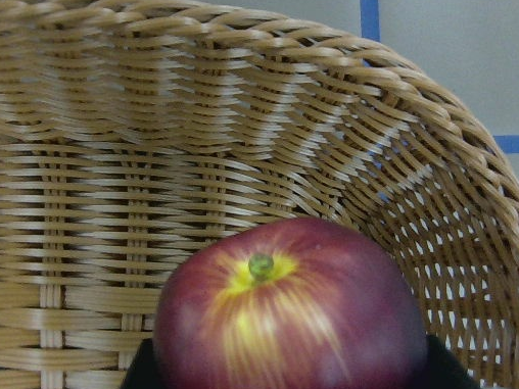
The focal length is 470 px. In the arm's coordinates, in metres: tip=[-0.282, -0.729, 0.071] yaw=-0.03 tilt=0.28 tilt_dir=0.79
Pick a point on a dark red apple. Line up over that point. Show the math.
Dark red apple: at (291, 341)
Spot straight below the gripper: (287, 354)
Gap right in the picture ~ -0.009 m
Gap up in the picture ~ 0.015 m
Picture right, in the arm's axes = (cos(yaw), sin(yaw)) = (cos(-0.03), sin(-0.03)) = (1.000, -0.030)
Picture up, in the arm's axes = (-sin(yaw), cos(yaw)) = (0.030, 1.000)
Move = gap right * picture right + gap up * picture up = -0.009 * (1.000, -0.030) + 0.015 * (0.030, 1.000) = (-0.009, 0.015) m
New position = tip + move = (-0.282, -0.729) + (-0.009, 0.015) = (-0.291, -0.714) m
Distance to move = sqrt((-0.009)**2 + 0.015**2) = 0.017 m
Lined up before moving (within 0.02 m)? 0.017 < 0.02, so yes
